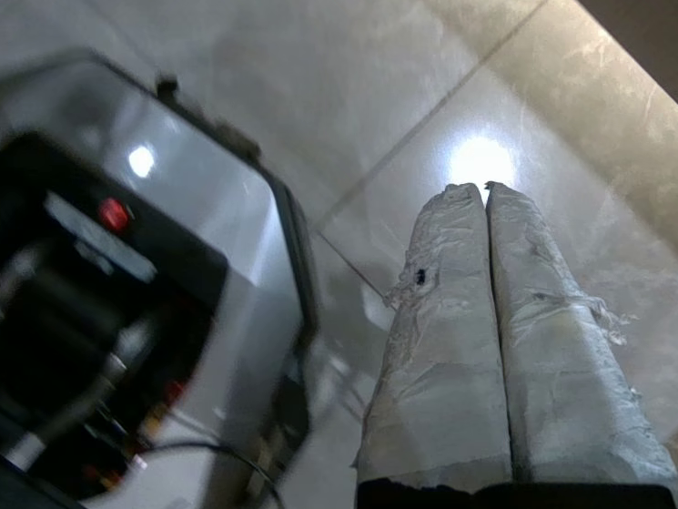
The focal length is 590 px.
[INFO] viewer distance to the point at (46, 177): 66.2 cm
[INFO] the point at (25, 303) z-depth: 72.0 cm
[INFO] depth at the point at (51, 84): 64.2 cm
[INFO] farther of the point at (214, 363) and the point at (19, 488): the point at (214, 363)
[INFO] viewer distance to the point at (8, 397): 72.6 cm
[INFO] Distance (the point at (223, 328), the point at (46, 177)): 24.2 cm
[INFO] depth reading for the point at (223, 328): 62.9 cm
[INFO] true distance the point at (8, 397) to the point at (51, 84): 35.0 cm
